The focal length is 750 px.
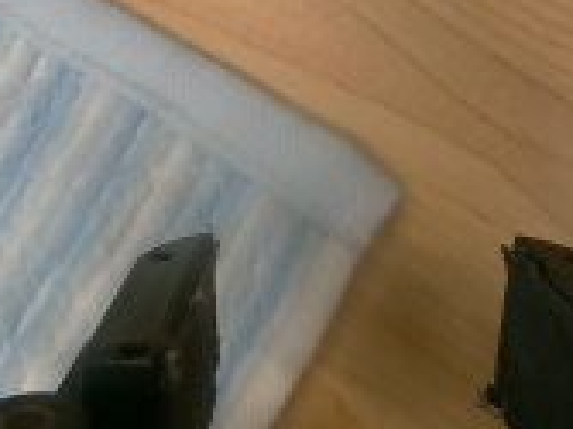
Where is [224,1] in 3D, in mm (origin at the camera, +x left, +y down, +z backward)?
(11, -39, -141)

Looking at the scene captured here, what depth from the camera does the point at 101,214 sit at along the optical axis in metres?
0.138

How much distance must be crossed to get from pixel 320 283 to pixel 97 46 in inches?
2.41

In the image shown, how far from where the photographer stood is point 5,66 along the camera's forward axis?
0.144 meters

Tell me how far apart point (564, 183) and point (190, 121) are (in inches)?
2.67

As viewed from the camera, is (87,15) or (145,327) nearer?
(145,327)

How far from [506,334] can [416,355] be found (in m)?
0.033

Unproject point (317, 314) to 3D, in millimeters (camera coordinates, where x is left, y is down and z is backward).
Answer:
(-5, 18, -132)

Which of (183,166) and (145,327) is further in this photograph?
(183,166)

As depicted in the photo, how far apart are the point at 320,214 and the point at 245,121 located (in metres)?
0.022

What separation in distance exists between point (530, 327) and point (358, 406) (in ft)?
0.154

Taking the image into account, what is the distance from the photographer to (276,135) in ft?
0.449

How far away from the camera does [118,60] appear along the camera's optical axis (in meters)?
0.142

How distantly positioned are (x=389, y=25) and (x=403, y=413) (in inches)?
2.73

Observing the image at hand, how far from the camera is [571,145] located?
0.432 ft

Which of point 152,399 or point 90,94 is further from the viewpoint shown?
point 90,94

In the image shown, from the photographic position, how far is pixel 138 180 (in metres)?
0.138

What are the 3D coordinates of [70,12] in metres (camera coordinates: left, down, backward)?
(0.041, -0.038, -0.144)

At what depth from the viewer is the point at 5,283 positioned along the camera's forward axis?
139mm

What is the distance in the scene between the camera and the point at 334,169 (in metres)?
0.135

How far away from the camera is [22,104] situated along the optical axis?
14.3 cm
